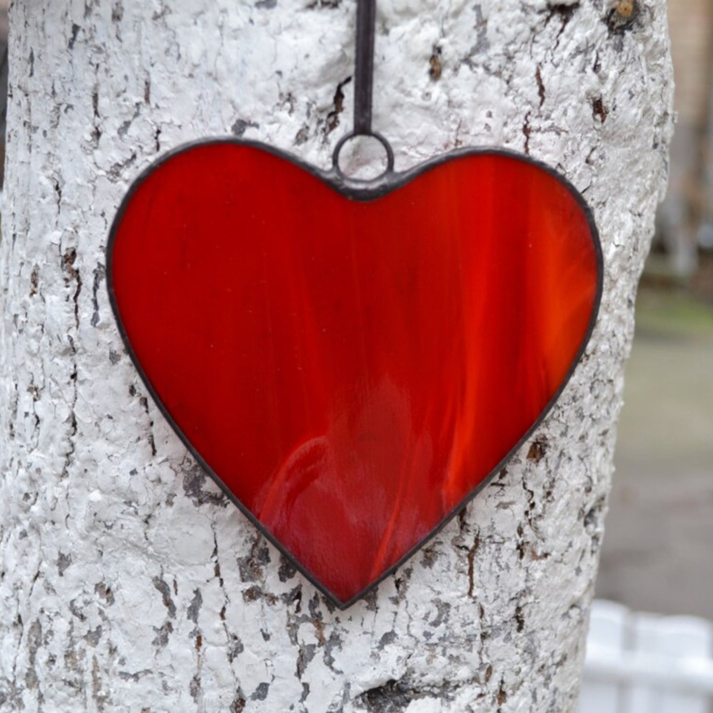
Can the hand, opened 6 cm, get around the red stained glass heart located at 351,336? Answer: Nope
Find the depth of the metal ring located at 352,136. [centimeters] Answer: 31.9 cm
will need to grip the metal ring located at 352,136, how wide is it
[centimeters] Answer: 1.3 cm
